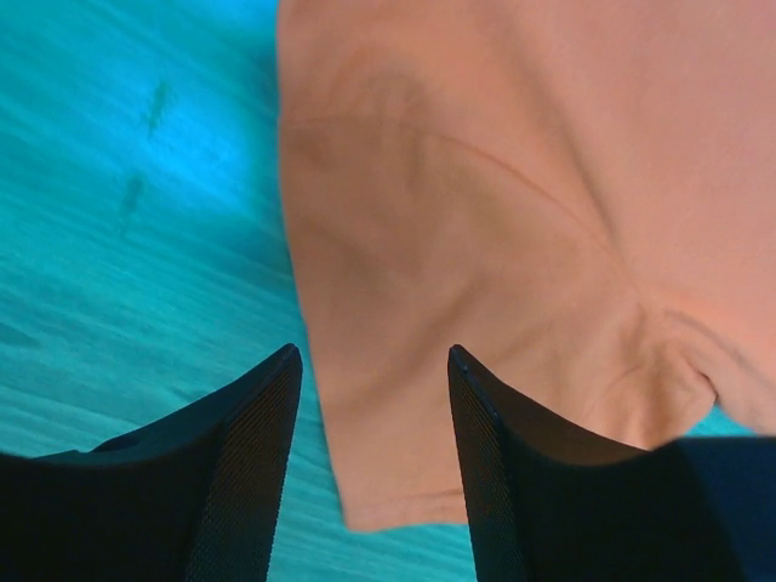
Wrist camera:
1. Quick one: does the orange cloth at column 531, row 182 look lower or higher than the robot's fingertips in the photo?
The orange cloth at column 531, row 182 is higher in the photo.
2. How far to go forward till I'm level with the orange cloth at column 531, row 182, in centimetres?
It's 5.4 centimetres.
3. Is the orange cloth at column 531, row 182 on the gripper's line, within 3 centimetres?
no
